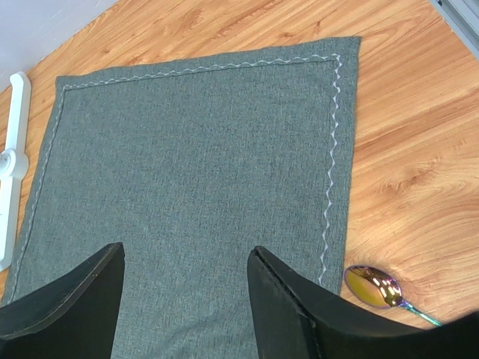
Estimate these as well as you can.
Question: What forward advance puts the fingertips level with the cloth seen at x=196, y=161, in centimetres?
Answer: 27.4 cm.

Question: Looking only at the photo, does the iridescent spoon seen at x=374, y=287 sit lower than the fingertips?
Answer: Yes.

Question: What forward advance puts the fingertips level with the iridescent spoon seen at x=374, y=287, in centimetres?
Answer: 8.0 cm.

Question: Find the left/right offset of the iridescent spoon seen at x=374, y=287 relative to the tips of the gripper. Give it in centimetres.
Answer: Right by 17.5 cm.

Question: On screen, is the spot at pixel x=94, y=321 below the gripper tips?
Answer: Yes.

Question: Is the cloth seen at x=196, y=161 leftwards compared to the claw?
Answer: No.

